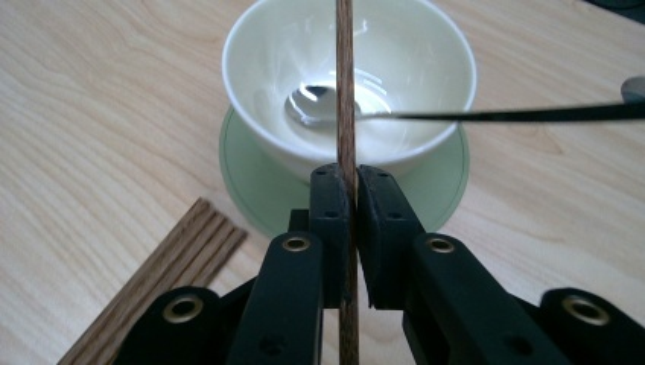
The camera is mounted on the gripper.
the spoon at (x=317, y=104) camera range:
8.0 inches.
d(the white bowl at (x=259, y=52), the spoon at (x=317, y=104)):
1.8 inches.
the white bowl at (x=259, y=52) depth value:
7.2 inches.
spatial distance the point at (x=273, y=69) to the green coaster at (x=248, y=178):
2.7 inches.
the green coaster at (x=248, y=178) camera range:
7.9 inches.
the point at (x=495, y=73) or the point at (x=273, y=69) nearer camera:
The point at (x=273, y=69).
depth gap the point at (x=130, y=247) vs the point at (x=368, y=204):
3.8 inches.
